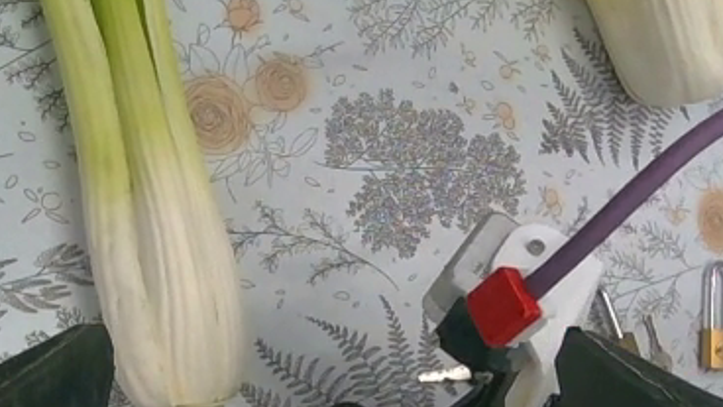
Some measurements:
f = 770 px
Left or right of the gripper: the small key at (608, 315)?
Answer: right
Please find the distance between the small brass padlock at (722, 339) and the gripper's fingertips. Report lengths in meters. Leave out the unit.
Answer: 0.449
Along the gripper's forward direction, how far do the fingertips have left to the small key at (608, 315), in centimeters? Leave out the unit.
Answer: 19.3
